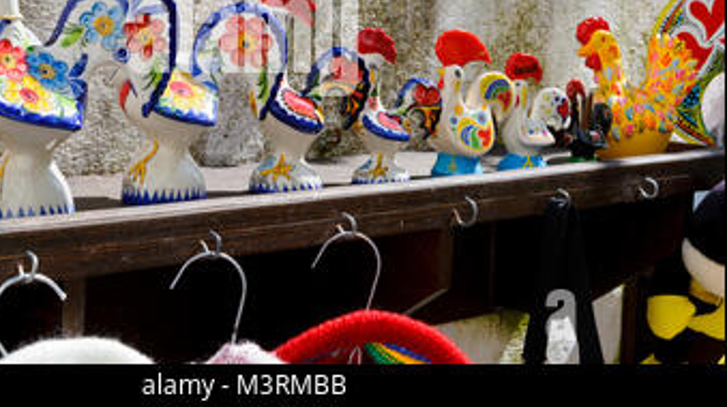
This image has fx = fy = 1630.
Tell me the distance between the ceramic rooster figurine near column 5, row 39 and the small rooster figurine near column 266, row 76. A rough figure will do. Write numbers in words.
Answer:
twenty-seven centimetres
Tell me the distance between the yellow rooster figurine near column 644, row 99 and the surface at column 20, row 232. A rough figure will do. Write numbers in words.
Answer:
eighty-six centimetres
Tell me the distance between the surface at column 140, row 5 and the white rooster figurine near column 457, row 106. A rough figure will do. Write numbers in words.
Answer:
forty-three centimetres
Tell me the distance between the surface at column 584, row 5 and the surface at column 149, row 9. A rough figure will do. Write numbers in words.
Answer:
ninety-four centimetres
what is distance of the small rooster figurine near column 266, row 76 to the camera
A rough figure will do. Write numbers in words.
Answer:
one hundred fifty centimetres
Depth to the surface at column 584, row 5, please. A rough figure will do. Write numbers in words.
Answer:
two hundred seventeen centimetres
I need to know if the white rooster figurine near column 457, row 106 is closer than 200 centimetres to the camera.
Answer:
yes
